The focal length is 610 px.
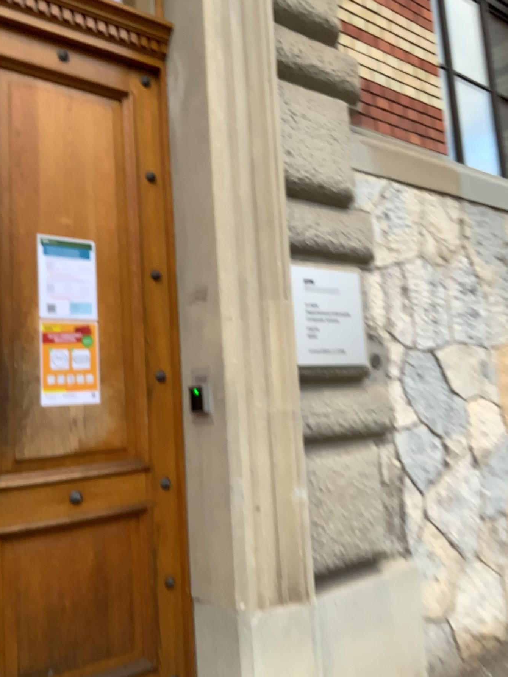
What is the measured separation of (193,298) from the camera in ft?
7.68

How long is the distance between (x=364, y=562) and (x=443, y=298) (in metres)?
1.40

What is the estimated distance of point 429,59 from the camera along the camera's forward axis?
3.63 metres

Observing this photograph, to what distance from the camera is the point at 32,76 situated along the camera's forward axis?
2.21 m

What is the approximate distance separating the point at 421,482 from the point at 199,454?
115 cm

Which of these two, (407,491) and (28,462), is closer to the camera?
(28,462)

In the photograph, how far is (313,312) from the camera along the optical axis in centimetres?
243

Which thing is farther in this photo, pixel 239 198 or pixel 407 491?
pixel 407 491

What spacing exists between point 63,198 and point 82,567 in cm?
131

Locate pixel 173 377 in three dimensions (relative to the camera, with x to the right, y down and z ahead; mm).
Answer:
(-307, 150, 2353)

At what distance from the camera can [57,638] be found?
2033mm

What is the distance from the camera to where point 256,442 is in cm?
216

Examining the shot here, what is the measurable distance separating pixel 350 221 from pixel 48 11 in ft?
4.73

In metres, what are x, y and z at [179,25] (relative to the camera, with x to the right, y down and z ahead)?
(-0.30, -1.28, 2.47)

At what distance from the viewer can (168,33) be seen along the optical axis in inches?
97.7

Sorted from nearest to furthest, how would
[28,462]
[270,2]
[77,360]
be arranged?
[28,462]
[77,360]
[270,2]

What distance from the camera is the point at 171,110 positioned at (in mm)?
2460

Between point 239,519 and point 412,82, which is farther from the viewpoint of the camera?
point 412,82

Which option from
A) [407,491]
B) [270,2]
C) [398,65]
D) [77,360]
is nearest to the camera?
[77,360]

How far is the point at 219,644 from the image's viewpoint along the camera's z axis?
2.14 m

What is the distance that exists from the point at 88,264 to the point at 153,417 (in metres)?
0.62

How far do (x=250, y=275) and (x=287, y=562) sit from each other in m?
1.02

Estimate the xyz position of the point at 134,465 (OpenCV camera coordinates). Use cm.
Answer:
(-44, 47, 227)
